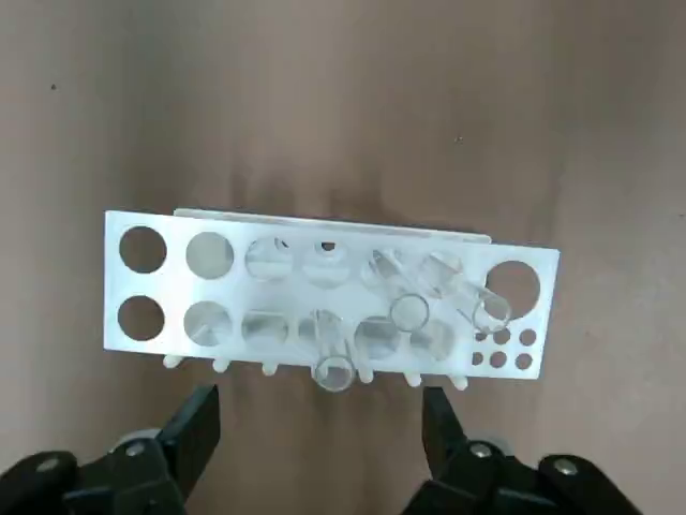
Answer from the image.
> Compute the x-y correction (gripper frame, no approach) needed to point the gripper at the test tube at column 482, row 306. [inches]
The gripper should go 2.7 inches to the right and 1.1 inches up.
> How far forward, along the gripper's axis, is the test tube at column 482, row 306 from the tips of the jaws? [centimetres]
I'd say 2.9 centimetres.
